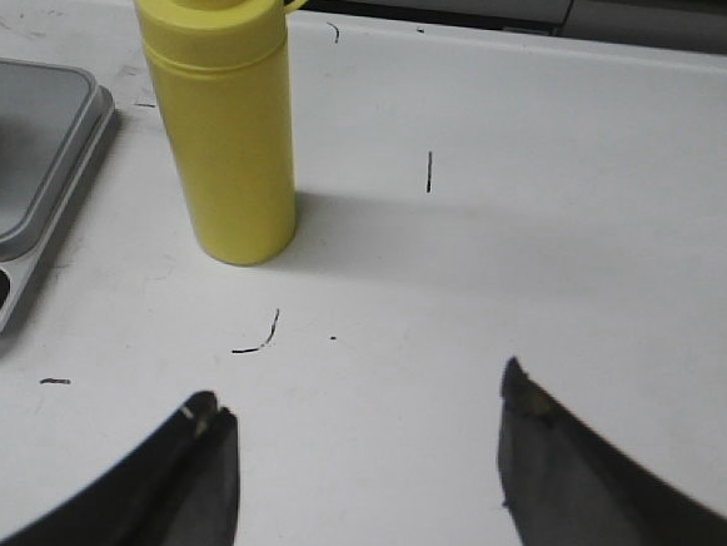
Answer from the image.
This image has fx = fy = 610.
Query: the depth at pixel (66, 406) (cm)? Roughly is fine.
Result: About 32 centimeters
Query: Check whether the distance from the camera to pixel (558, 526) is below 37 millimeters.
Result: No
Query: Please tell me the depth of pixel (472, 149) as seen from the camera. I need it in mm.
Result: About 441 millimeters
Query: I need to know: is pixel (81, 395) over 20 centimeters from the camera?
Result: Yes
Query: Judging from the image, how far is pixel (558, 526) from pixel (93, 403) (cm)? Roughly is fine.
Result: About 29 centimeters
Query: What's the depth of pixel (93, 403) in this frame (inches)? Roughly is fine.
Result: About 13 inches
